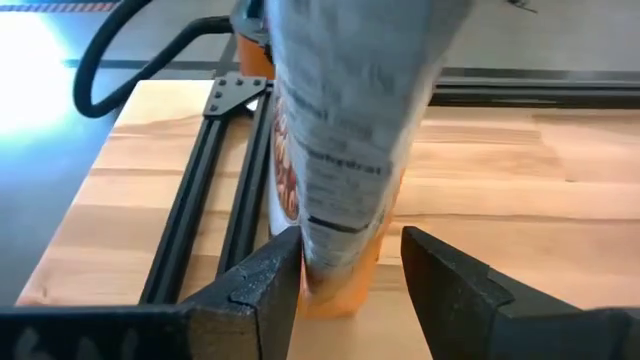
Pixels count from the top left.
Q1. sideways + vertical offset from gripper axis to the cereal box at pixel [340, 150]
Use cm. Roughly is fine.
A1. Adjust 1 cm left and 4 cm up.

